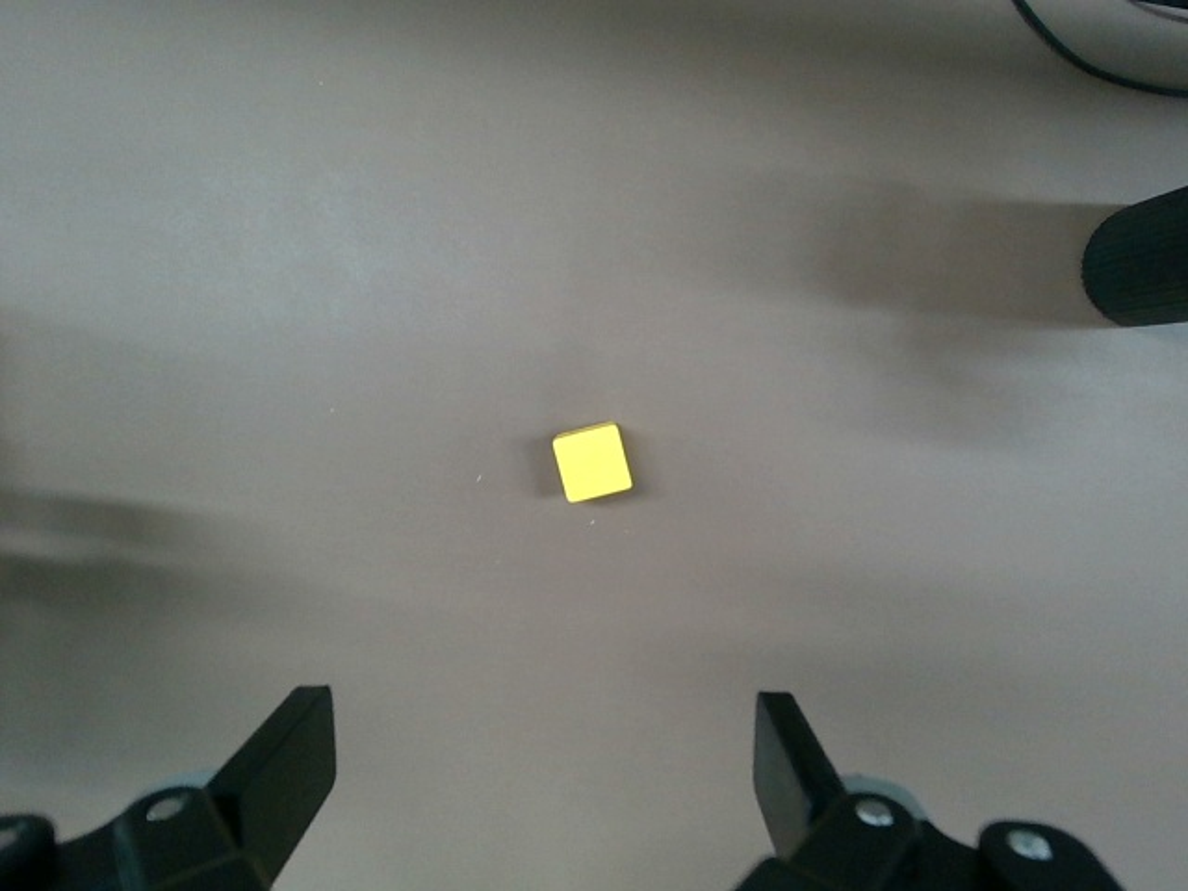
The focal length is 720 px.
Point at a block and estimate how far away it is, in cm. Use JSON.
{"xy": [594, 463], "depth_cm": 53.5}
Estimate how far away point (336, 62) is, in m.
0.554
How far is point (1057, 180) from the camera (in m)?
0.561
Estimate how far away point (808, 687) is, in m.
0.602
